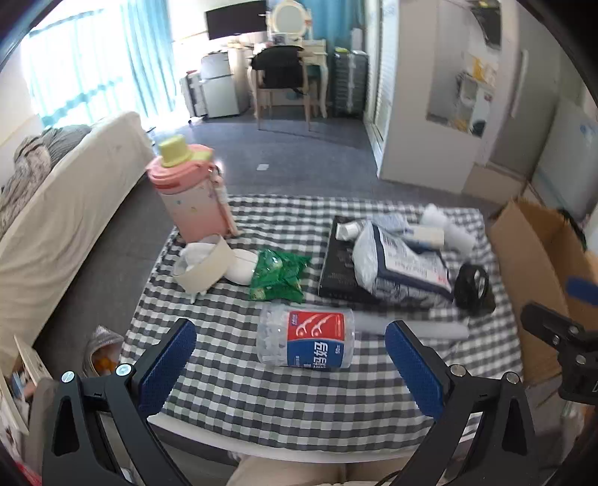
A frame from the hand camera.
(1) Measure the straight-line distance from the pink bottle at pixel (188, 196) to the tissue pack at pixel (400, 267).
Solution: 258 millimeters.
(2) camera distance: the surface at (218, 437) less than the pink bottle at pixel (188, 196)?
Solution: Yes.
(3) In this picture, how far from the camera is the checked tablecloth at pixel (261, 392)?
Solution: 214 millimeters.
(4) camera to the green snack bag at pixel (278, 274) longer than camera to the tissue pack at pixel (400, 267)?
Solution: Yes.
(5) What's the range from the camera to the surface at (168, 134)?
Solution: 2191 millimeters.
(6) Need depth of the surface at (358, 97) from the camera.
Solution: 1787 millimeters.
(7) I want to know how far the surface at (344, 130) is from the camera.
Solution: 1772 millimeters.
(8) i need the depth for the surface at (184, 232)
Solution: 310 millimeters.
